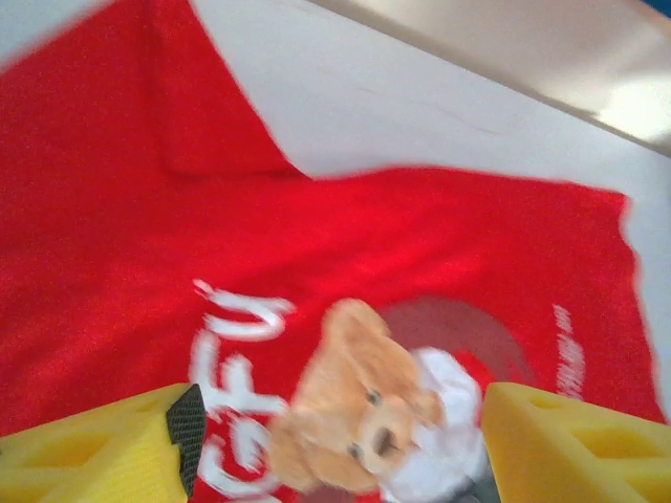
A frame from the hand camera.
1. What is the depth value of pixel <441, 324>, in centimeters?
33.7 centimeters
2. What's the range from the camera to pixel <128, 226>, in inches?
9.9 inches
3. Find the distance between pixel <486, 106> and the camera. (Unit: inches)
16.7 inches
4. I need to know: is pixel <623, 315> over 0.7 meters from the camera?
no
